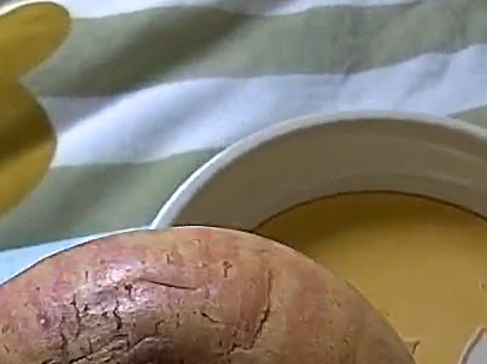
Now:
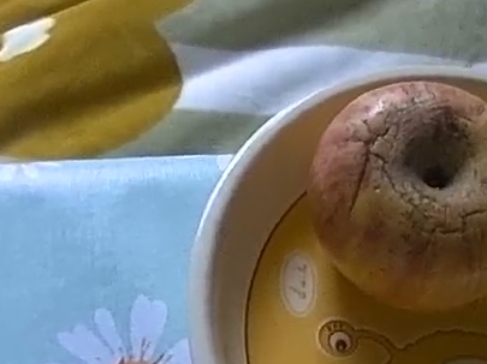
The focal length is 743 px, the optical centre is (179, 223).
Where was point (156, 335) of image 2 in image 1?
out of view
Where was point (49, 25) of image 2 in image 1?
out of view
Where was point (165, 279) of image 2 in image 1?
out of view
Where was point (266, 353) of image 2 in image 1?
out of view
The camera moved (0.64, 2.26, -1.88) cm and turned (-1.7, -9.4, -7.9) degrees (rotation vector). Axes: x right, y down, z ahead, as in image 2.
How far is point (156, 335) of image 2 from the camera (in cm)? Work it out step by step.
Match in image 1: out of view, so can't triangulate
Estimated depth ≈ 24.5 cm
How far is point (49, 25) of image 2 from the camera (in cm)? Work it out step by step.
Match in image 1: out of view, so can't triangulate
Estimated depth ≈ 55.4 cm
